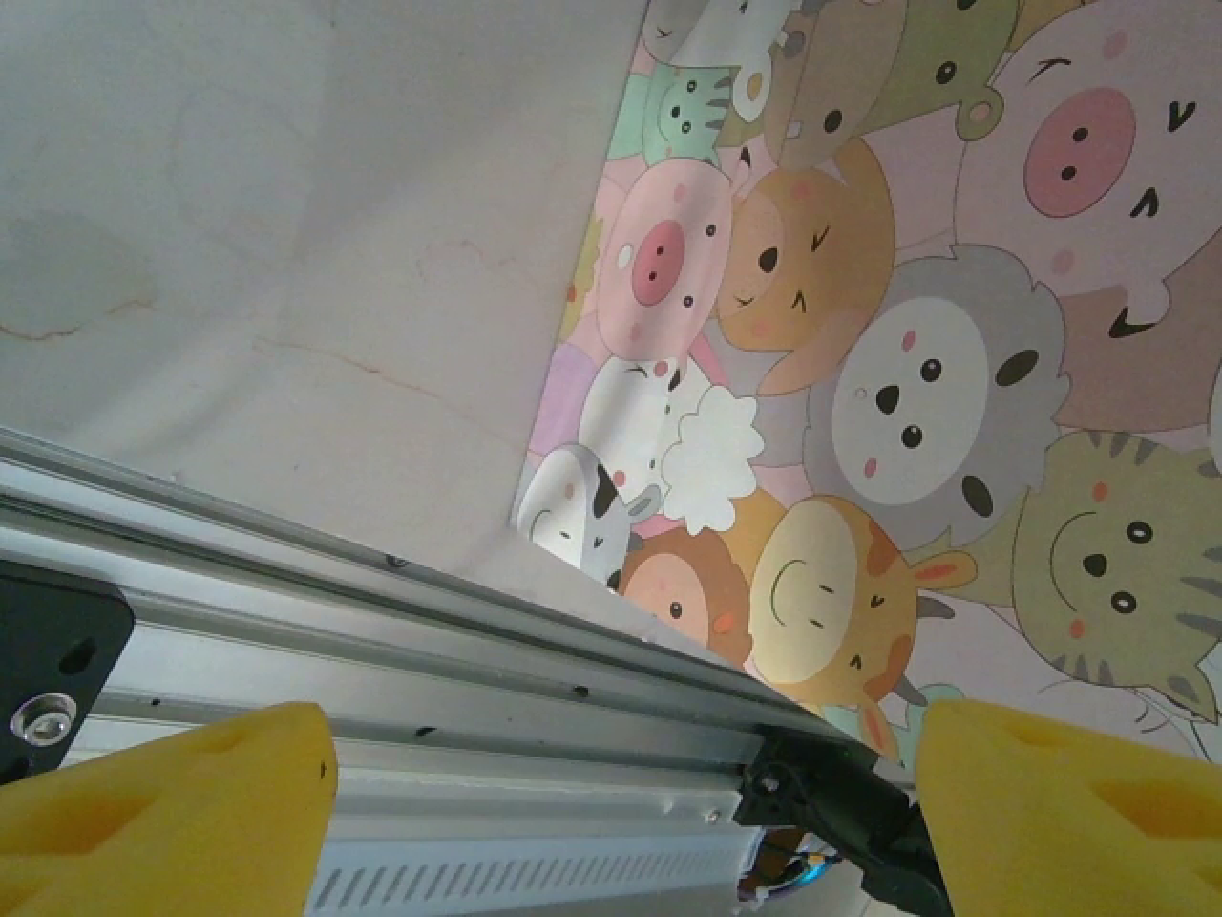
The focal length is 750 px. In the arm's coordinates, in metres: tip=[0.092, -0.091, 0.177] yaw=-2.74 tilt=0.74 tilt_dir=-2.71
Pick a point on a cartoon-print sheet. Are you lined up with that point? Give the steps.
Cartoon-print sheet: at (881, 425)
Where the gripper would land if it went straight down: (213, 403)
Gap right in the picture ≈ 0.116 m
Gap up in the picture ≈ 0.000 m
Picture right, in the arm's axes = (cos(yaw), sin(yaw)) = (cos(-2.74), sin(-2.74)) = (-0.920, -0.391)
Picture up, in the arm's axes = (-sin(yaw), cos(yaw)) = (0.391, -0.920)
Move = gap right × picture right + gap up × picture up = 0.116 × (-0.920, -0.391) + 0.000 × (0.391, -0.920) = (-0.107, -0.045) m
Target = tip + move = (0.092, -0.091) + (-0.107, -0.045) = (-0.015, -0.136) m
Distance to move = √((-0.107)² + (-0.045)²) = 0.116 m
Lined up (within 0.02 m)? 0.116 ≥ 0.02, so no
